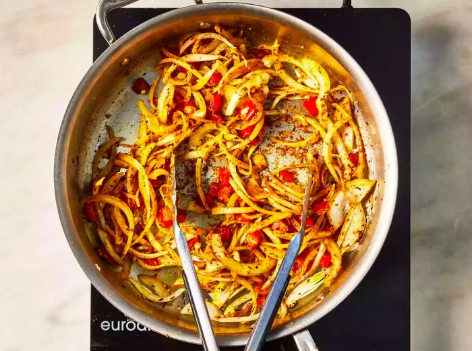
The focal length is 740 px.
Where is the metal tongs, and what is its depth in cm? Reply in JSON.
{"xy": [280, 281], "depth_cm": 64.3}
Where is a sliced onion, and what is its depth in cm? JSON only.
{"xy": [239, 265], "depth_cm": 70.1}
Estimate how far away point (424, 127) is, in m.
0.745
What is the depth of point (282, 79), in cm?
72.8
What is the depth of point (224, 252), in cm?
70.0
